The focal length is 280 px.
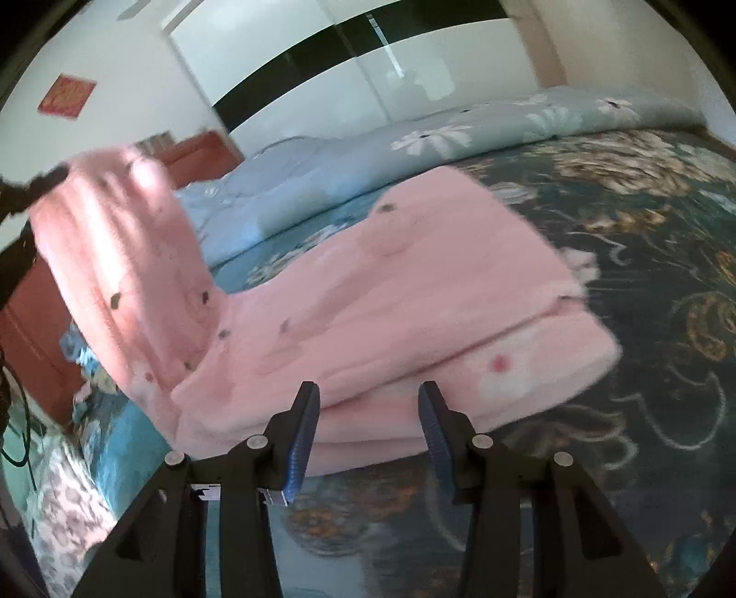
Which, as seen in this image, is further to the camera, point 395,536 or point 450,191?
point 450,191

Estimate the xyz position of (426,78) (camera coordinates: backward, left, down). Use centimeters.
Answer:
(-119.9, -37.2, -139.4)

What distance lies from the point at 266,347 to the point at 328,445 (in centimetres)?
9.0

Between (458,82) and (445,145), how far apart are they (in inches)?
51.99

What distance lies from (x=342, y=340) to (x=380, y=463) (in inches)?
3.01

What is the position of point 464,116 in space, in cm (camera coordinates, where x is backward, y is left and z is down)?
(-63.9, -29.6, -58.2)

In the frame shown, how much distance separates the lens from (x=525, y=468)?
0.065 m

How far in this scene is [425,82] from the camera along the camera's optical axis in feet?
4.004

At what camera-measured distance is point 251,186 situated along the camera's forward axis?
98.6cm

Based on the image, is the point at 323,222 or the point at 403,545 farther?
the point at 323,222

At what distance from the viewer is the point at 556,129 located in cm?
37.5

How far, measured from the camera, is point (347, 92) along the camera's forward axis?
1.335 meters

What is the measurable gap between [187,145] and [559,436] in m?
1.850

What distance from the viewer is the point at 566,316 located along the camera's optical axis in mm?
113

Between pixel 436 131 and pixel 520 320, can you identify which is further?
pixel 436 131

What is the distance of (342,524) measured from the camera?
0.430ft

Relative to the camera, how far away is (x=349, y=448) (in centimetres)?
14.3

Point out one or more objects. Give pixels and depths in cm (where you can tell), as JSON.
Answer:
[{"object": "blue quilt", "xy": [414, 157], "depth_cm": 49.3}, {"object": "bed", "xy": [667, 239]}, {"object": "pink fleece garment", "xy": [391, 295], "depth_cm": 16.7}]
